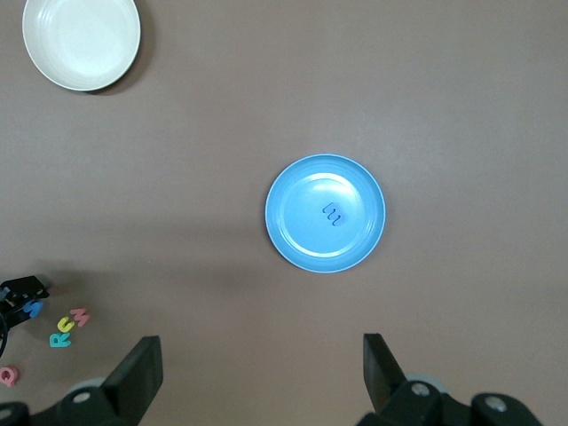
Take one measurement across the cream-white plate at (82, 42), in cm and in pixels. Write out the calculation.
Actual size ≈ 19.2 cm
Edge pixels: (26, 45), (138, 45)
Size in the image = 138 − 26 = 112 px
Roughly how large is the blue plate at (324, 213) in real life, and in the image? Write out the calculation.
Actual size ≈ 19.7 cm
Edge pixels: (265, 213), (384, 213)
Size in the image = 384 − 265 = 119 px
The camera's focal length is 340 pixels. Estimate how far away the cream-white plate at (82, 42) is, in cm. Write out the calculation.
Depth = focal length × actual size ÷ size in the image = 340 × 19.2 ÷ 112 = 58.3 cm
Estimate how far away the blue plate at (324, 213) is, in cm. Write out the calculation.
Depth = focal length × actual size ÷ size in the image = 340 × 19.7 ÷ 119 = 56.3 cm
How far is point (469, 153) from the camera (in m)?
0.57
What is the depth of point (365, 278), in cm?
59.6
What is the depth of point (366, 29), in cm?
56.2
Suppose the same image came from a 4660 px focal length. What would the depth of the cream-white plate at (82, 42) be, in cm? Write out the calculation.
Depth = focal length × actual size ÷ size in the image = 4660 × 19.2 ÷ 112 = 798.9 cm
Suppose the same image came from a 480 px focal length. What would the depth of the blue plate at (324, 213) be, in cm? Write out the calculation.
Depth = focal length × actual size ÷ size in the image = 480 × 19.7 ÷ 119 = 79.5 cm
